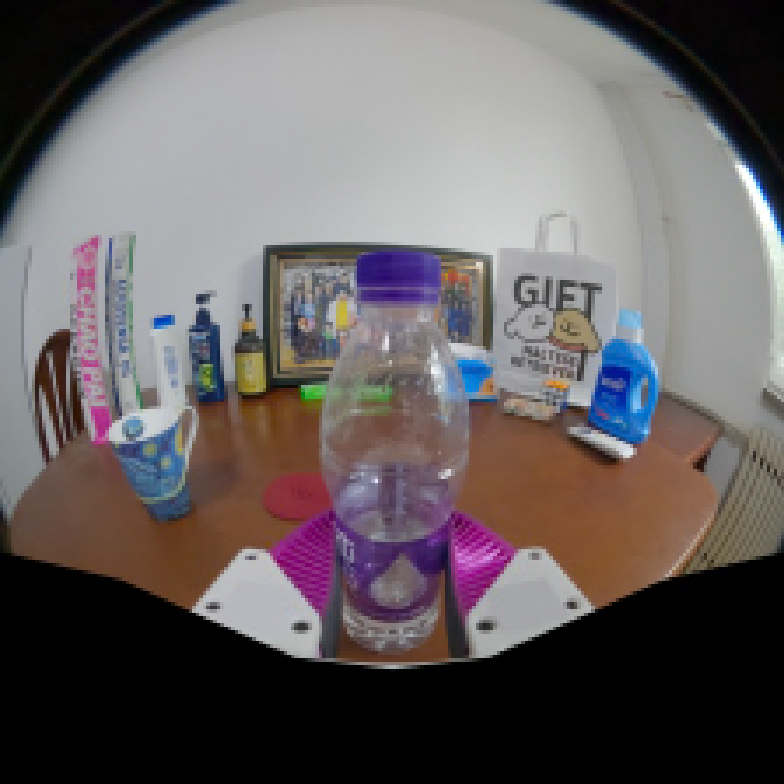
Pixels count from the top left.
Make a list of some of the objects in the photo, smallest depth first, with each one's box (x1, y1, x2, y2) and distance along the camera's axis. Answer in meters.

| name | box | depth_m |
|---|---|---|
| blue patterned mug | [108, 406, 200, 522] | 0.199 |
| red round coaster | [262, 472, 332, 522] | 0.323 |
| white remote control | [567, 427, 637, 458] | 0.402 |
| blue detergent bottle | [588, 312, 658, 444] | 0.442 |
| white tube | [150, 315, 189, 410] | 0.509 |
| dark blue pump bottle | [189, 290, 224, 402] | 0.536 |
| yellow pump bottle | [234, 304, 266, 396] | 0.588 |
| white gift bag | [494, 214, 620, 406] | 0.598 |
| framed picture | [262, 245, 494, 385] | 0.688 |

